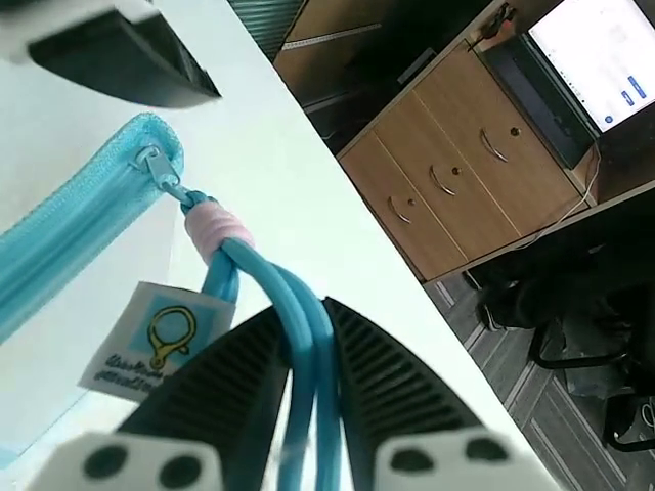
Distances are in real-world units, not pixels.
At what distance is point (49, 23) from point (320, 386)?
10.6cm

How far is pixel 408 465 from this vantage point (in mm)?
74

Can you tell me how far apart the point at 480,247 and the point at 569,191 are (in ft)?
1.001

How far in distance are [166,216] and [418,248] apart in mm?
1205

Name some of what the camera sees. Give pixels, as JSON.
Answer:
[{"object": "pink bead", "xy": [210, 226]}, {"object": "small metal slider", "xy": [155, 163]}]

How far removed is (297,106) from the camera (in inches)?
21.48

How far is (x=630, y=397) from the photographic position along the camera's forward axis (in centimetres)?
205.7

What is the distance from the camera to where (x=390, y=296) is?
504 mm

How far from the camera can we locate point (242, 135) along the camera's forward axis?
48.1 centimetres

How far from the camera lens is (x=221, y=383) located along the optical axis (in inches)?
3.87

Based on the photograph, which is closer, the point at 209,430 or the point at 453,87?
the point at 209,430

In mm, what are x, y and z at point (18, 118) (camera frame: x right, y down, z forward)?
(-252, -101, 365)

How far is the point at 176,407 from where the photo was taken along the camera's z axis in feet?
0.298

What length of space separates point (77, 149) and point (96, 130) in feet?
0.088

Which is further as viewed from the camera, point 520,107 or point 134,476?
point 520,107

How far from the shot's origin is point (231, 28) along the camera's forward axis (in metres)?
0.535

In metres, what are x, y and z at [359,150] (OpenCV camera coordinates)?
(0.071, -0.305, 1.478)
